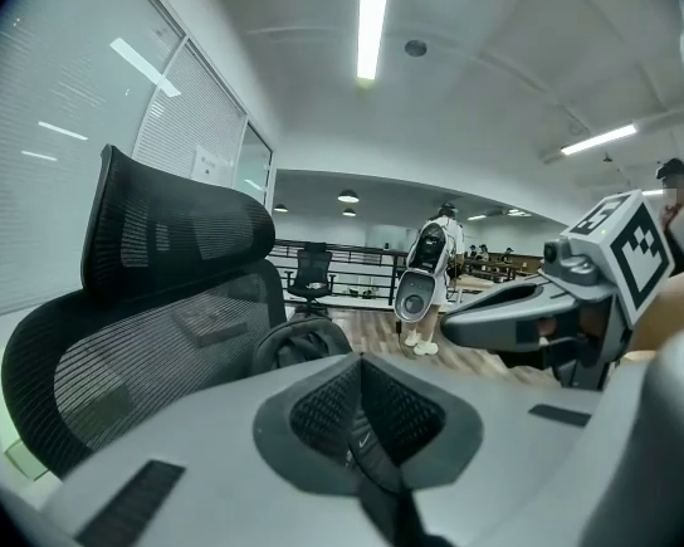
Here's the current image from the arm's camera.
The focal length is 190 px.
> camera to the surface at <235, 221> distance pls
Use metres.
approx. 0.327 m
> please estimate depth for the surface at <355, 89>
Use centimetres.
approx. 223.3 cm
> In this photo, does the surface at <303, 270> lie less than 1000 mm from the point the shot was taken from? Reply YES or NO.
NO
